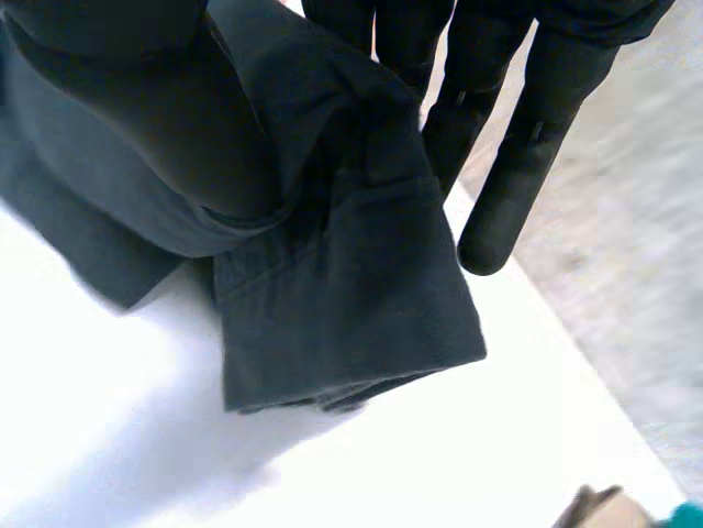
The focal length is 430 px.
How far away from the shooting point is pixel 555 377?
51.5cm

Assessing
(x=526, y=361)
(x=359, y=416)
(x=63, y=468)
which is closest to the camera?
(x=63, y=468)

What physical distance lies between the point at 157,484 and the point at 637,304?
1.907 ft

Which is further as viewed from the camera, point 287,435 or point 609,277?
point 609,277

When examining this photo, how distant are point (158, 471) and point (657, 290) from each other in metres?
0.584

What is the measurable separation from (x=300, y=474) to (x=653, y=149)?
545 millimetres

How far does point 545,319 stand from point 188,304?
0.502m

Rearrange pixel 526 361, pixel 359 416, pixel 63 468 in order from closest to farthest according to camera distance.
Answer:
1. pixel 63 468
2. pixel 359 416
3. pixel 526 361

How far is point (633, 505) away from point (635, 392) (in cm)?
29.8

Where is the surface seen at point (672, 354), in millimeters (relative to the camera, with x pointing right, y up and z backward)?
(407, -118, -536)

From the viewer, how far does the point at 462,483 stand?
0.322m

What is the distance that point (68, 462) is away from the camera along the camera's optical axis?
0.202 m

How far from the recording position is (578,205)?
0.582 m

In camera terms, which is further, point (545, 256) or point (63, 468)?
point (545, 256)

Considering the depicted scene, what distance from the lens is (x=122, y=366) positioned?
236 millimetres

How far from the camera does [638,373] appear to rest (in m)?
0.564

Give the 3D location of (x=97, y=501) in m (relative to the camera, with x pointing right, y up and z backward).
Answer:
(-0.116, -0.111, -0.198)

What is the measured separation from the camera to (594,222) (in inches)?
22.53

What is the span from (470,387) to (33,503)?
325mm

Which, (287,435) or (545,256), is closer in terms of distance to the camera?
(287,435)

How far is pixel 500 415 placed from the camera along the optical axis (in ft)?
1.307

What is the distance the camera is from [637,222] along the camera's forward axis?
1.773 feet

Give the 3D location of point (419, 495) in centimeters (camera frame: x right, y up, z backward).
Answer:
(4.9, -16.0, -29.4)
